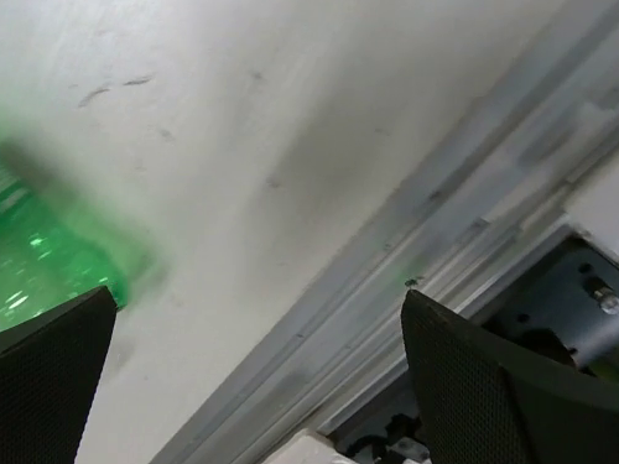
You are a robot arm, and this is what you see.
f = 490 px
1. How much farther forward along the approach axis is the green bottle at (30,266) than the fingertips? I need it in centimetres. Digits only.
6.2
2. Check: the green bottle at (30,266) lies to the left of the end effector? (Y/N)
Y
